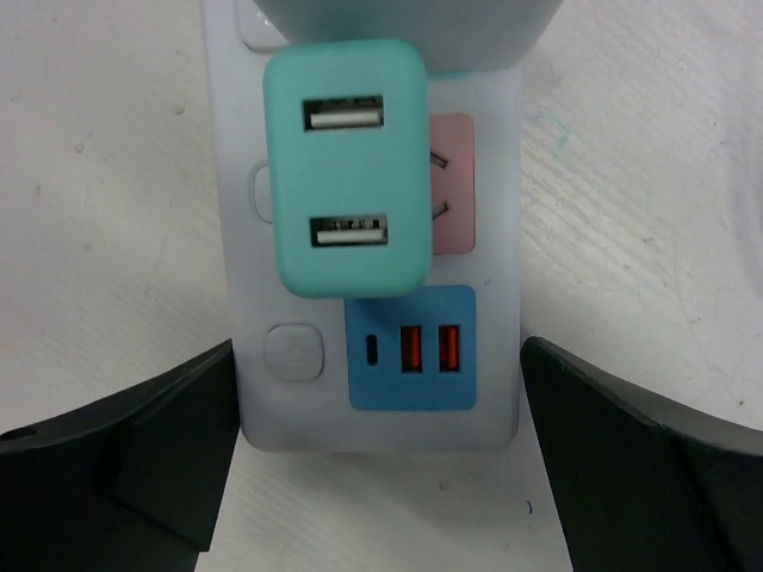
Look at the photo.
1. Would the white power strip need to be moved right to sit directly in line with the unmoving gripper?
Yep.
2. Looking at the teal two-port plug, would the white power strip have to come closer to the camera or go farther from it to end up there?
Closer.
